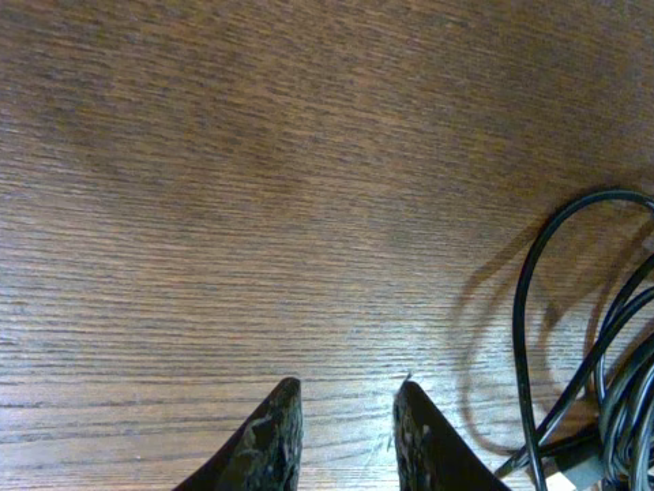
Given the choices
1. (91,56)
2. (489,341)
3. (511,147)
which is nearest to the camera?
(91,56)

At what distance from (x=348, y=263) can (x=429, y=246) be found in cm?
2.6

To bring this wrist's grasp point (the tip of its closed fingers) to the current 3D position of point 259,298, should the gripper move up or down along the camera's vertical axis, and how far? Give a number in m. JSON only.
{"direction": "up", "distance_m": 0.019}

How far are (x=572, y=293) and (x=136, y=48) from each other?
151mm

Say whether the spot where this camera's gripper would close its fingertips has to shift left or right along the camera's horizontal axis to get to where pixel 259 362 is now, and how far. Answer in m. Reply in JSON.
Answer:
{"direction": "left", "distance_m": 0.026}

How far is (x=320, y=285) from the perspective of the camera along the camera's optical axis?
0.132 m

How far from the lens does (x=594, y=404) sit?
16.7cm

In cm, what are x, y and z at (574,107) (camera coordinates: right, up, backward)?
(7.4, 4.2, -12.7)

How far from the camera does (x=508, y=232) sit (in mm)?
137

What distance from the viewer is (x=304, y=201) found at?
123mm

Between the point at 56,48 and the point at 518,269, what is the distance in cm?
14.0

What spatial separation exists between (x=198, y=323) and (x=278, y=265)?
0.093 ft

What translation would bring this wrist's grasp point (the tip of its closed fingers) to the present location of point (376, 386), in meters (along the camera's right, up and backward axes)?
(0.011, -0.013, -0.051)

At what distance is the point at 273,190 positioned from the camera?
0.396ft

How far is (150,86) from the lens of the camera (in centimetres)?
10.9

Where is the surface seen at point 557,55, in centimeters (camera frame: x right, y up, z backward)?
(6.6, 5.5, -12.2)

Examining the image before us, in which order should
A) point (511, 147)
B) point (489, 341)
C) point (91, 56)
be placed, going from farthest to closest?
point (489, 341) → point (511, 147) → point (91, 56)

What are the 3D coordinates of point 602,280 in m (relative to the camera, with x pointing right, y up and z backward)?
(0.098, -0.012, -0.149)

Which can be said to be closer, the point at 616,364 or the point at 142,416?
the point at 142,416

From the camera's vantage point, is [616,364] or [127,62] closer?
[127,62]

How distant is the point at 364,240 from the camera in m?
0.130

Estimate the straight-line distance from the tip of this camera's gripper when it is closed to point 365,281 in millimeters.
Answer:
46

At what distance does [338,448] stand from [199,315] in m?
0.068

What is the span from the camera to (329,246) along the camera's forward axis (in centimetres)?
12.8

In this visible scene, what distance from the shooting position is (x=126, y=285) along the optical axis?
12.2 centimetres

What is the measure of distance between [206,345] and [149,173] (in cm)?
5.1
